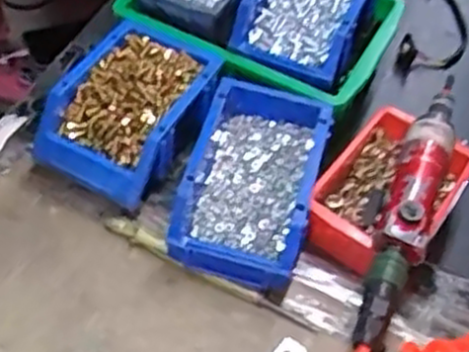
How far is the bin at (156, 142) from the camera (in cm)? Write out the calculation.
Edge pixels: (167, 34), (85, 188)
True size across the view ≈ 15.5 cm
Size in the image = √((167 - 85)² + (188 - 34)²) = 174 px
Focal length ≈ 760 px
Depth = focal length · true size / size in the image = 760 · 15.5 / 174 = 67.7 cm
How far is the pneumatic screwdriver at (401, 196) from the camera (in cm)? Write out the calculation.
Edge pixels: (447, 78), (372, 345)
True size across the view ≈ 21.8 cm
Size in the image = √((447 - 372)² + (345 - 78)²) = 277 px
Depth = focal length · true size / size in the image = 760 · 21.8 / 277 = 59.8 cm
